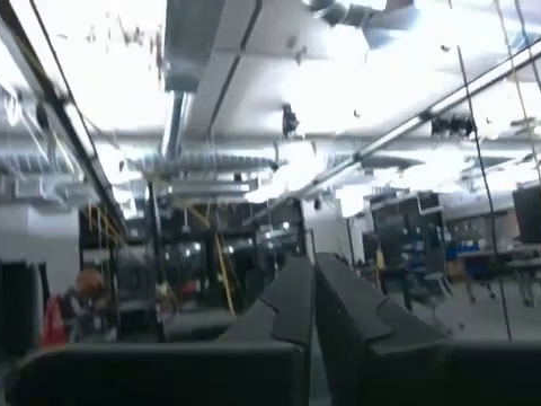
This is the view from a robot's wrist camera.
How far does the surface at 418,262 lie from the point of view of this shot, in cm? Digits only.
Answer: 483.6
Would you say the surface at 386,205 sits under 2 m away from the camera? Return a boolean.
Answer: False
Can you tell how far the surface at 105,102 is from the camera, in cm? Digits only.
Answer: 414.7
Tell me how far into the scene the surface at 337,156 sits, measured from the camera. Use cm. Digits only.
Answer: 522.7
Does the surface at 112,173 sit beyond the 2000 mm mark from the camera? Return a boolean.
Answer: True
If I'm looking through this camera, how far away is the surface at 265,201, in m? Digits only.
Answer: 5.419
